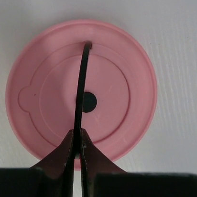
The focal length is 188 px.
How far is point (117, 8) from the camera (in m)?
0.15
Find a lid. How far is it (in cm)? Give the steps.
Pixel: (120, 86)
Endpoints: (6, 87), (156, 91)
Apparent size = sqrt((156 - 6)^2 + (91 - 87)^2) = 150 px
Physical size ≈ 13.0 cm
Distance from the camera = focal length * physical size / apparent size = 188 * 13.0 / 150 = 16.3 cm
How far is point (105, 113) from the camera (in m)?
0.17
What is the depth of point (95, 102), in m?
0.16
